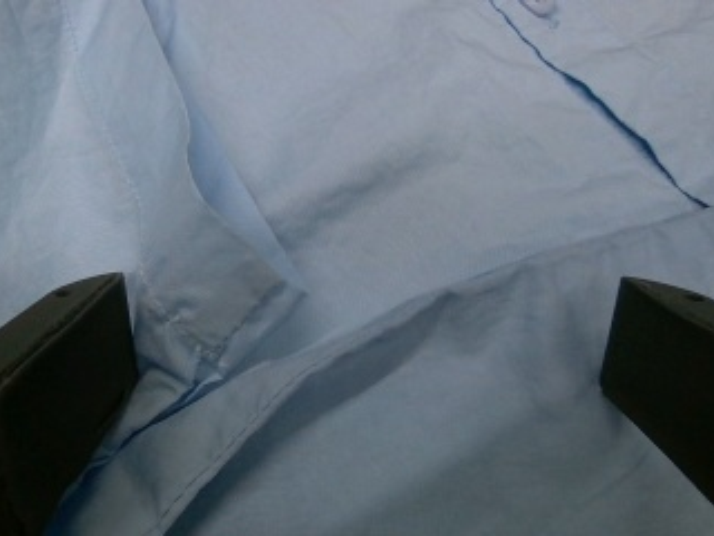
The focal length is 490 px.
please estimate depth for pixel (x=217, y=510)
Answer in a sentence.
Answer:
The photo places pixel (x=217, y=510) at a depth of 84 mm.
Quick one: depth of pixel (x=465, y=434)? Answer in a sentence.
Answer:
From the look of it, pixel (x=465, y=434) is 96 mm from the camera.
How far is pixel (x=496, y=454) from me, looking through this camera? Answer in a sentence.
Answer:
Pixel (x=496, y=454) sits 95 mm from the camera.
Find the depth of pixel (x=545, y=432). Answer in a sentence.
Answer:
The depth at pixel (x=545, y=432) is 98 mm.
From where this photo was taken, how far away is pixel (x=532, y=423)? Answer in a sentence.
Answer:
The distance from the camera to pixel (x=532, y=423) is 99 mm.
Compute the depth of pixel (x=639, y=405) in camera coordinates. Answer in a sentence.
Answer:
From the look of it, pixel (x=639, y=405) is 90 mm from the camera.
